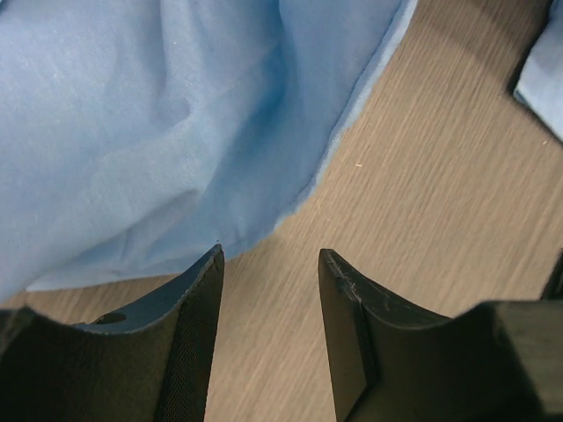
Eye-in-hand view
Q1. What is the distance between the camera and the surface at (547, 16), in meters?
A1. 0.232

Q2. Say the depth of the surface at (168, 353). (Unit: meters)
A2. 0.071

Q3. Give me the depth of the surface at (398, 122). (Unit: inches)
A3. 8.4

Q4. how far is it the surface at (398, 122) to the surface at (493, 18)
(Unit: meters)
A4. 0.097

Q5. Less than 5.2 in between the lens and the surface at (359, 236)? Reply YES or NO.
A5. NO.

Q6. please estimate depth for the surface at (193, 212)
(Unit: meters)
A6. 0.175

